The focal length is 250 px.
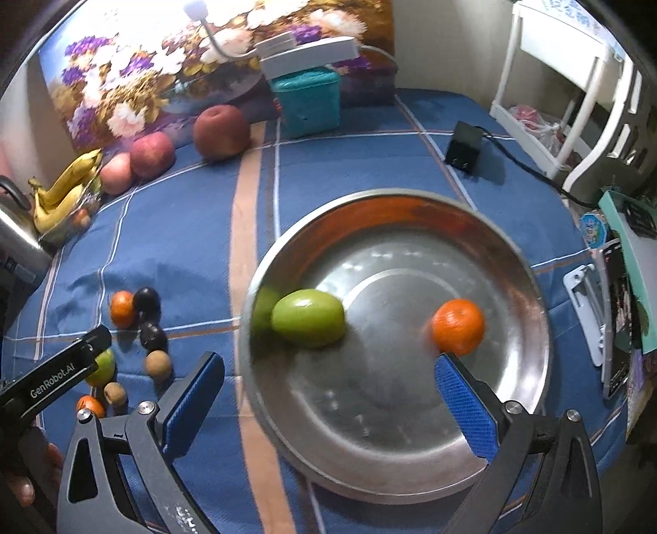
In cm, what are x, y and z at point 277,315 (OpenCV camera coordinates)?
(-3.4, 2.2, 16.8)

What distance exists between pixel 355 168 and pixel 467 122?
250mm

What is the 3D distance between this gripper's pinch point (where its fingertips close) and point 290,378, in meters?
0.061

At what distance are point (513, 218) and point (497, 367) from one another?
17.0 centimetres

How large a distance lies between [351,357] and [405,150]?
0.822 feet

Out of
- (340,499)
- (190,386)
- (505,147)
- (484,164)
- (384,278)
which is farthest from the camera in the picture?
(505,147)

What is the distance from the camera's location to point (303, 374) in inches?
6.94

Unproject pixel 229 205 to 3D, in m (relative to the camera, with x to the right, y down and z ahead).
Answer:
(-0.105, -0.082, 0.246)

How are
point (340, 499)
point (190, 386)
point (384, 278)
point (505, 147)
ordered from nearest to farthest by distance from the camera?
point (190, 386) < point (340, 499) < point (384, 278) < point (505, 147)

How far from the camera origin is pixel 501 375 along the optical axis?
0.520 feet

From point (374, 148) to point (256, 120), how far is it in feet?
0.663

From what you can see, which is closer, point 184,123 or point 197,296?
point 197,296

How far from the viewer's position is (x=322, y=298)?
0.166 meters

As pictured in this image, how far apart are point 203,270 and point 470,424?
0.757 feet

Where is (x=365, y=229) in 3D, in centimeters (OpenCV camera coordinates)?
(3.3, -4.5, 21.3)

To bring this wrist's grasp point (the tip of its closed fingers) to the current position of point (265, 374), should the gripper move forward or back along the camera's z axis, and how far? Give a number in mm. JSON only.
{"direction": "forward", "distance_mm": 29}

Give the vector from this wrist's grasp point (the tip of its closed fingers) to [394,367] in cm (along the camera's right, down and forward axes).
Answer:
(4.8, 2.6, 4.5)

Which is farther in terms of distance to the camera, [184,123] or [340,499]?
[184,123]

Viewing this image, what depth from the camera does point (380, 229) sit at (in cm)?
21.4

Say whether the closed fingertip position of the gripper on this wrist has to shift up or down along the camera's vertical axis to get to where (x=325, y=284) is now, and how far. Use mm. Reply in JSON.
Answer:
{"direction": "up", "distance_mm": 35}

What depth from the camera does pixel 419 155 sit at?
0.267 metres

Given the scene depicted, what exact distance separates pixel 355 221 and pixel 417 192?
0.200ft

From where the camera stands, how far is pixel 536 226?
0.217m

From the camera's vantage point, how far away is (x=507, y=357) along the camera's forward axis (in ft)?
0.533

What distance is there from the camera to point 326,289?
0.204 m

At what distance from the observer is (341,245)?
212 millimetres

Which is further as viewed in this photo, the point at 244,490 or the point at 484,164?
the point at 484,164
